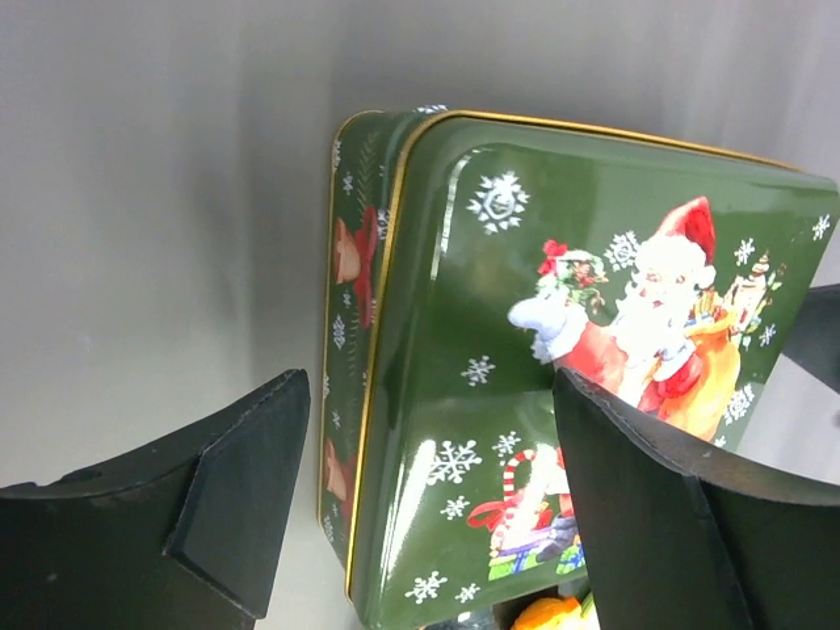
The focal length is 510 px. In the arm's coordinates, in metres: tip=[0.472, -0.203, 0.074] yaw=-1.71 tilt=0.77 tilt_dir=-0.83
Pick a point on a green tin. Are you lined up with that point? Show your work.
Green tin: at (505, 248)
Where the gripper would land, going straight down: (429, 381)
Gap right in the picture ≈ 0.010 m
Gap up in the picture ≈ 0.041 m
Picture right, in the arm's axes = (cos(yaw), sin(yaw)) = (cos(-1.71), sin(-1.71)) = (-0.139, -0.990)
Picture up, in the arm's axes = (-sin(yaw), cos(yaw)) = (0.990, -0.139)
Move = gap right × picture right + gap up × picture up = 0.010 × (-0.139, -0.990) + 0.041 × (0.990, -0.139) = (0.039, -0.016) m
Goal = tip + move = (0.472, -0.203) + (0.039, -0.016) = (0.511, -0.219) m
Length of the move = √(0.039² + (-0.016)²) = 0.042 m
Lined up (within 0.02 m)? 0.042 ≥ 0.02, so no
